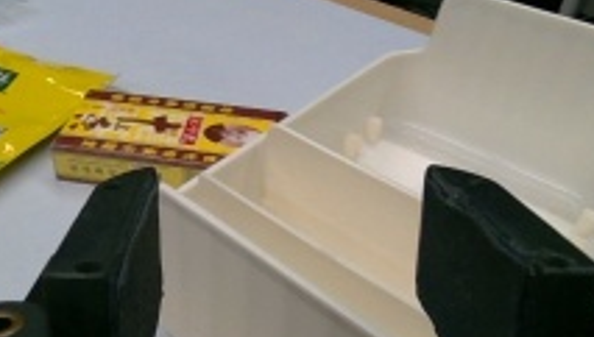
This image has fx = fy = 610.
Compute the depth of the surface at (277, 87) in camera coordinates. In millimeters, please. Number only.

420

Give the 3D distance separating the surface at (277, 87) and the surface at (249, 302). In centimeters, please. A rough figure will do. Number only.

26

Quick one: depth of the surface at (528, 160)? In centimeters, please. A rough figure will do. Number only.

35

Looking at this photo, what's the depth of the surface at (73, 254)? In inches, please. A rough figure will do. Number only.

3

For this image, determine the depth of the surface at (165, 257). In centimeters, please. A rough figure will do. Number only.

21

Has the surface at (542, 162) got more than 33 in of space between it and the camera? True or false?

False.

